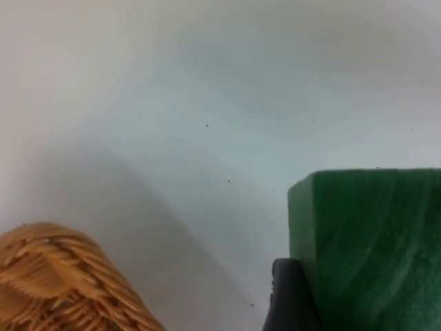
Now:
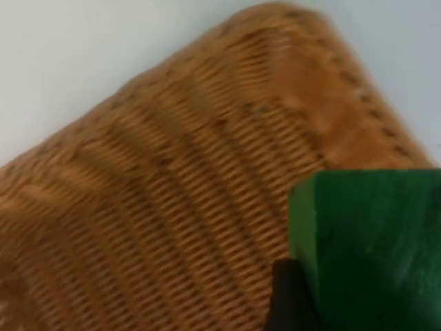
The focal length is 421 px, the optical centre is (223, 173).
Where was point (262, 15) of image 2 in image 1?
[12, 246]
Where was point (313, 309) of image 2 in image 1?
on the gripper
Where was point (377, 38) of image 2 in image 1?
[173, 203]
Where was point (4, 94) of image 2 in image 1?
out of view
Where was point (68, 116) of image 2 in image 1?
out of view
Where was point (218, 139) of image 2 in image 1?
out of view
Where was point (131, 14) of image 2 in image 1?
out of view
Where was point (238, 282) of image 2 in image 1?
out of view
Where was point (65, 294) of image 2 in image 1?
out of view
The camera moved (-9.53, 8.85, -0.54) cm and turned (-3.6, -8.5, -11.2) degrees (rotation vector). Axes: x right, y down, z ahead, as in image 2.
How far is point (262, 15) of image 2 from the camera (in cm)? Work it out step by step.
Match in image 1: (12, 246)
Lens distortion: small
Without the rotation = (12, 246) rotated by (3.6, 8.5, 11.2) degrees = (79, 182)
Parallax in x = 79 - 262 = -183 px
Pixels from centre = 79 - 223 = -144 px
Depth = (focal length * move right - pixels from centre * move ahead) / parallax = (421 * (-9.53) - (-144) * (-0.54)) / (-183) = (-4012.13 - 77.76) / (-183) = -4089.89 / (-183) = 22.3 cm
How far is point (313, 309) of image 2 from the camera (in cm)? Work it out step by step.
Match in image 1: it moves with the camera, so can't triangulate
Depth by eye ~ 9.1 cm
